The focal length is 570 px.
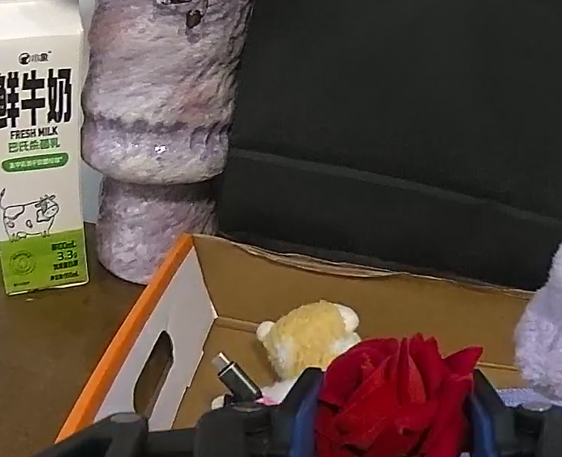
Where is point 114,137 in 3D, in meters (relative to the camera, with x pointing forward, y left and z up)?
(0.396, 0.123, 0.065)

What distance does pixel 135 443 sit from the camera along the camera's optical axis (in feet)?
0.300

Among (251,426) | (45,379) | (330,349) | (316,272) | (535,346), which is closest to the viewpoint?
(251,426)

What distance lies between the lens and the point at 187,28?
36.6 cm

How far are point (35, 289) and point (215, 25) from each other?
24.7cm

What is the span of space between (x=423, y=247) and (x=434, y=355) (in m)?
0.275

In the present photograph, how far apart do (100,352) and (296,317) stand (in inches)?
5.61

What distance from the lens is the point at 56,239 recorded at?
419 millimetres

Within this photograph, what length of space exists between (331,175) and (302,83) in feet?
0.222

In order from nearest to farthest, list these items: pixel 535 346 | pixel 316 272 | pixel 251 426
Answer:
pixel 251 426 → pixel 535 346 → pixel 316 272

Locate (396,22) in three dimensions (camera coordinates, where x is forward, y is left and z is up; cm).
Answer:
(34.6, -7.1, 13.5)

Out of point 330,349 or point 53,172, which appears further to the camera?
point 53,172

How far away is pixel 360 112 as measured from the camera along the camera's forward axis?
0.373 meters

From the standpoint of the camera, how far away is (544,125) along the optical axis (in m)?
0.343

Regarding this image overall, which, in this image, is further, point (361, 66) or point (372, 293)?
point (372, 293)

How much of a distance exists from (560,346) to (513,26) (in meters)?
0.257

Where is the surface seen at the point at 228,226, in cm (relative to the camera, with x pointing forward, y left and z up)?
(42.1, 3.9, 0.2)

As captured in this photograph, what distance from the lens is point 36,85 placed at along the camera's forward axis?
36.5 cm

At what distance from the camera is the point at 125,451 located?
8.8 cm

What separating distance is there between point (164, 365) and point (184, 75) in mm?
193

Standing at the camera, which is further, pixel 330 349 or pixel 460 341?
pixel 460 341

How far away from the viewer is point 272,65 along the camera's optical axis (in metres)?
0.374

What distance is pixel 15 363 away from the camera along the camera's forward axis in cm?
35.0
